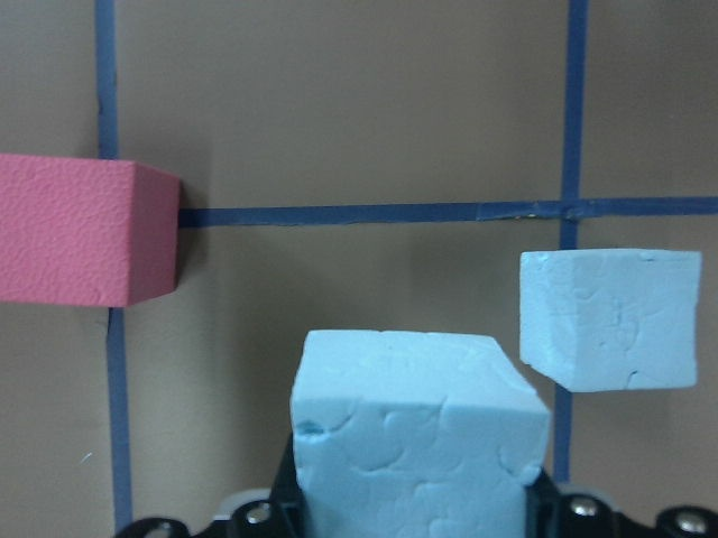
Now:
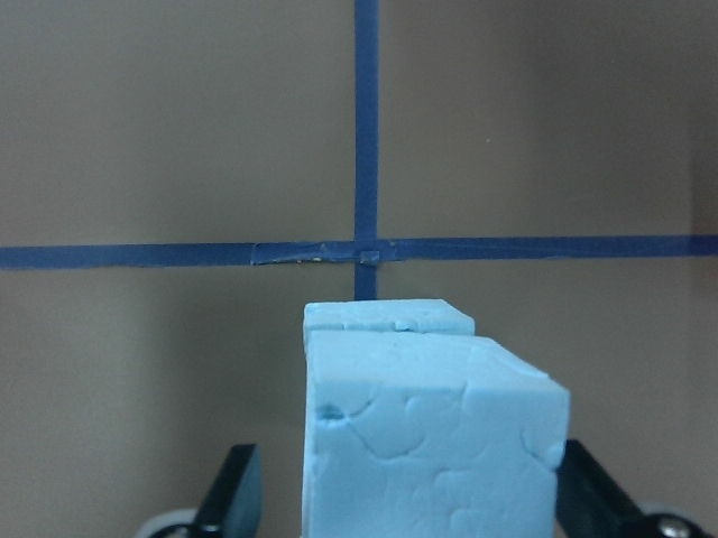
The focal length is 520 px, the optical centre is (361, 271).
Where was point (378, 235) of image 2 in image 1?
[580, 196]
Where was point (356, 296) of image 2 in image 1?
[561, 246]
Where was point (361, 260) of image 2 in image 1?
[567, 216]
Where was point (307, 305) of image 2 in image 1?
[523, 253]
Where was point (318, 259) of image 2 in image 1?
[532, 215]
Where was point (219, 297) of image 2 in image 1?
[451, 247]
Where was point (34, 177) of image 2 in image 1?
[306, 150]
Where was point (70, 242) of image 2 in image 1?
[333, 202]
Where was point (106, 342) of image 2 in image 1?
[360, 283]
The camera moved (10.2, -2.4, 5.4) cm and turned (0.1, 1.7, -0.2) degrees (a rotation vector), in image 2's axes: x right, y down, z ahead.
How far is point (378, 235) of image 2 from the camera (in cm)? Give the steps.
Same point in image 1: (580, 196)
Lens distortion: small
With the camera's turn undone = (580, 196) rotated by (-0.1, -1.7, 0.2) degrees = (562, 199)
Shift in x = 562 - 378 = 184 px
Pixels from centre = 562 - 361 = 201 px
Depth = (focal length * move right - pixels from centre * move ahead) / shift = (520 * 10.2 - 201 * 5.4) / 184 = (5304 - 1085.4) / 184 = 4218.6 / 184 = 22.9 cm
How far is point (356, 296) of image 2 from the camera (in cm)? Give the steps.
Same point in image 1: (561, 246)
Lens distortion: small
With the camera's turn undone = (561, 246) rotated by (-0.1, -1.7, 0.2) degrees = (544, 248)
Shift in x = 544 - 356 = 188 px
Pixels from centre = 544 - 361 = 183 px
Depth = (focal length * move right - pixels from centre * move ahead) / shift = (520 * 10.2 - 183 * 5.4) / 188 = (5304 - 988.2) / 188 = 4315.8 / 188 = 23.0 cm
